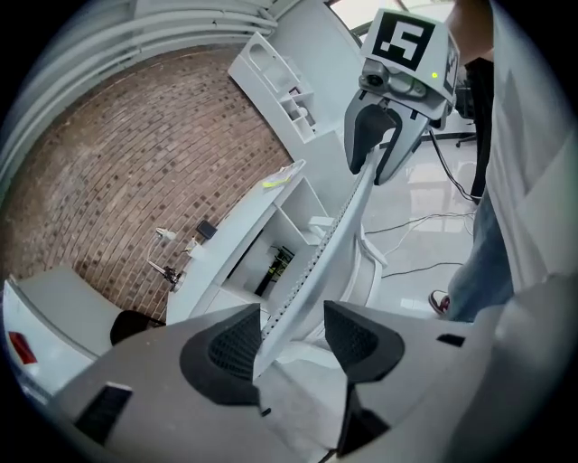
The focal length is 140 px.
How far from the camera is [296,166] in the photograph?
2.523ft

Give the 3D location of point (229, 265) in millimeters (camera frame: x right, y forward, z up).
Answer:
(-287, 588, -150)

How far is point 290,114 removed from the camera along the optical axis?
1193 mm

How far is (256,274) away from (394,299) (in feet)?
3.710

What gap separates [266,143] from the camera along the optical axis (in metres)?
1.335

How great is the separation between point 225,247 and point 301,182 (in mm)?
663

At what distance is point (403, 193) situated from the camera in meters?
1.083

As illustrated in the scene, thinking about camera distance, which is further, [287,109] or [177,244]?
[287,109]

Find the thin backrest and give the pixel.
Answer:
[316, 257]

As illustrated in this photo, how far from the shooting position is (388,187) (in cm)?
123.3

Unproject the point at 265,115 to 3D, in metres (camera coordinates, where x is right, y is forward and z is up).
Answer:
(-0.290, 1.185, 1.267)

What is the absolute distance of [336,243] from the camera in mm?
115

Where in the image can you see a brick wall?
[135, 163]

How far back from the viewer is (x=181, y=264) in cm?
86.1

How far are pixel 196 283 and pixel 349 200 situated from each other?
29.14 inches

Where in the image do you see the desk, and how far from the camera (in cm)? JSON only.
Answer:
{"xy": [236, 226], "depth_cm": 73.8}

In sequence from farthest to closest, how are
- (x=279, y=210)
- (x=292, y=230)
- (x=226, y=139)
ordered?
(x=226, y=139) → (x=292, y=230) → (x=279, y=210)

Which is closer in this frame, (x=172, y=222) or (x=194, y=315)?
(x=194, y=315)

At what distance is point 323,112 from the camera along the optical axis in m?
1.689

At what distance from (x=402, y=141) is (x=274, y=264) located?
141.4cm
